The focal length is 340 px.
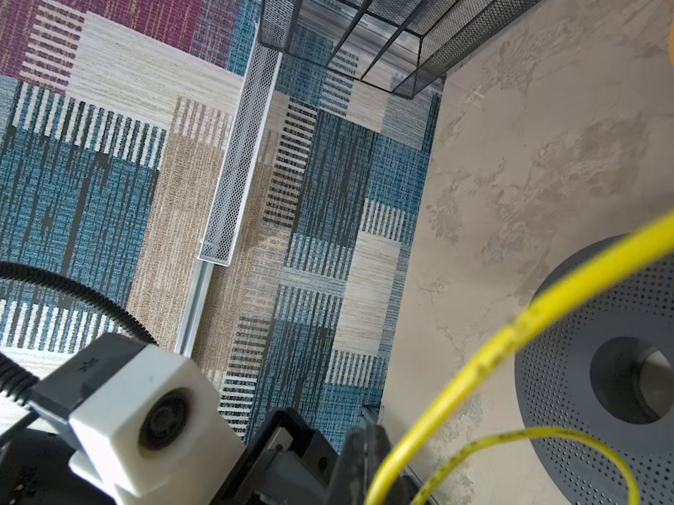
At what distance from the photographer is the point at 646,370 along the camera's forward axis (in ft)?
0.850

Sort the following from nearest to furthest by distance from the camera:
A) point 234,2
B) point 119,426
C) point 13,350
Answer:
point 119,426, point 13,350, point 234,2

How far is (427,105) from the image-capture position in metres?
0.795

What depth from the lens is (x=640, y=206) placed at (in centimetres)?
29.1

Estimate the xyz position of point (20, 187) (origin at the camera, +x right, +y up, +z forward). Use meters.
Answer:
(-0.508, 0.099, 0.594)

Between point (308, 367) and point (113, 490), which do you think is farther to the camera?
point (308, 367)

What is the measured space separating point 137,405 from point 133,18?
0.741 metres

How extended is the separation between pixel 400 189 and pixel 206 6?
0.505 metres

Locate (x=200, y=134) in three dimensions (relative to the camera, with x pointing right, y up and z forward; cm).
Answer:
(-25.4, 20.8, 66.5)

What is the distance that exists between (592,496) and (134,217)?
0.719 m

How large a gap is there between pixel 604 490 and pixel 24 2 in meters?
0.942

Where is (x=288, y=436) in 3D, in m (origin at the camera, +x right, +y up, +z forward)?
(-0.025, -0.091, 0.180)

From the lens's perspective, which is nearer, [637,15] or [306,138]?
[637,15]

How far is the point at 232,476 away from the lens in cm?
16.0

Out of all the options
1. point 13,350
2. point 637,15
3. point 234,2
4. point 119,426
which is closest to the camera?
point 119,426

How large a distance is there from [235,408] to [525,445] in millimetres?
542

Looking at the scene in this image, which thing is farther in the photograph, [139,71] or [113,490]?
[139,71]

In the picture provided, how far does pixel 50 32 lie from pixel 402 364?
0.805m

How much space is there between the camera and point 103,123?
0.623 m

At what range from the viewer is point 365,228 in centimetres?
75.9

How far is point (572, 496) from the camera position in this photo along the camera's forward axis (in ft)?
0.778

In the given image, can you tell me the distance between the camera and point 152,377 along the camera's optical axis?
11.3 cm

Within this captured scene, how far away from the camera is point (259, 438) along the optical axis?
0.174m
